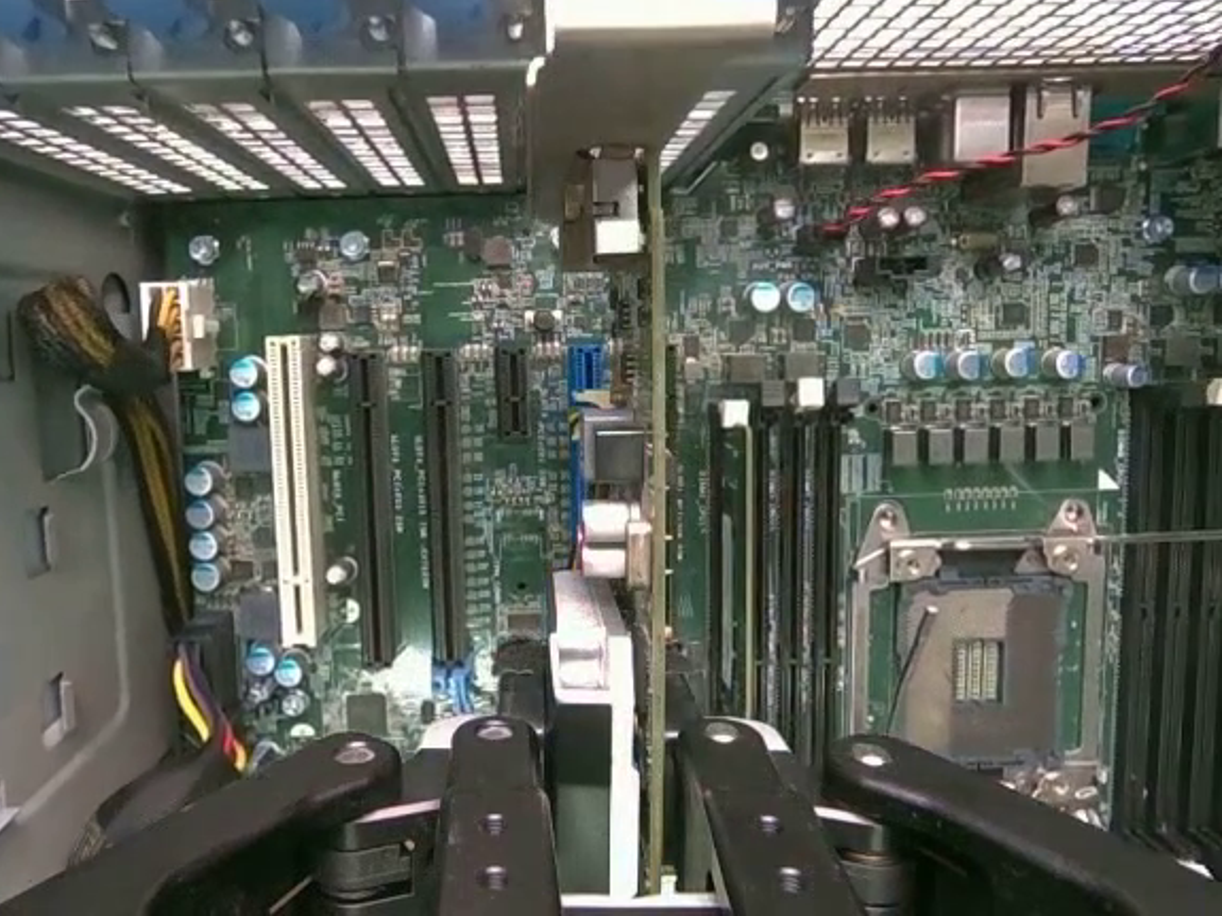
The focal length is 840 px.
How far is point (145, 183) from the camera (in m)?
0.20
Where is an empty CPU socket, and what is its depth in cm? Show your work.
Position in the image: (978, 651)
Opposite edges: (866, 635), (1097, 635)
Span in the image = 1097 − 866 = 231 px
Real span ≈ 7.0 cm
Depth = focal length × real span / span in the image = 840 × 7.0 / 231 = 25.5 cm
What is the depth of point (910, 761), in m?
0.10
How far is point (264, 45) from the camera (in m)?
0.12
